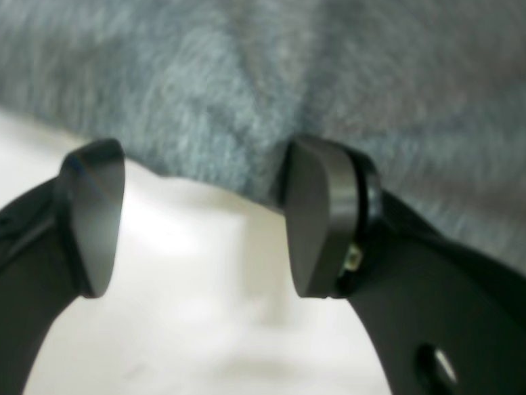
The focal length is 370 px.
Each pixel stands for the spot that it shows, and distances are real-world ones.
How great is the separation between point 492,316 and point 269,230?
76mm

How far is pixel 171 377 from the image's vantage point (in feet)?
0.546

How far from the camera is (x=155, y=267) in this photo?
137mm

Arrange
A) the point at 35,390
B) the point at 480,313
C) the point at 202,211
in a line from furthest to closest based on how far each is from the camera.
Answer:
the point at 35,390 > the point at 202,211 > the point at 480,313

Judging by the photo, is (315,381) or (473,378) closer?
(473,378)

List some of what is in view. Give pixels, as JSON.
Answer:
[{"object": "grey t-shirt", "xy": [248, 61]}]

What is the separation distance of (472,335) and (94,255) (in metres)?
0.079

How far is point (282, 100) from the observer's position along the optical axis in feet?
0.356

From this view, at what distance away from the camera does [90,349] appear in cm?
16.4

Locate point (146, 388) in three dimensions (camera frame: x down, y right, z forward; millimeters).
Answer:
(91, -56, 172)

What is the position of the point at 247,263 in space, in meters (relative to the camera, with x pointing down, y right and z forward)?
(0.024, -0.006, 0.134)

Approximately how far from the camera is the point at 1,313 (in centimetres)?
6.4

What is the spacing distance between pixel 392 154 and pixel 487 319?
6.3 centimetres

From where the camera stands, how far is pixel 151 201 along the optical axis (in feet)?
0.411

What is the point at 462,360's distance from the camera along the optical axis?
0.066 metres

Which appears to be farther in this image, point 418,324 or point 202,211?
point 202,211

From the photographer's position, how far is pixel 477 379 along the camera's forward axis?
64mm

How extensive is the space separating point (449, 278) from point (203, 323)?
10.5 cm
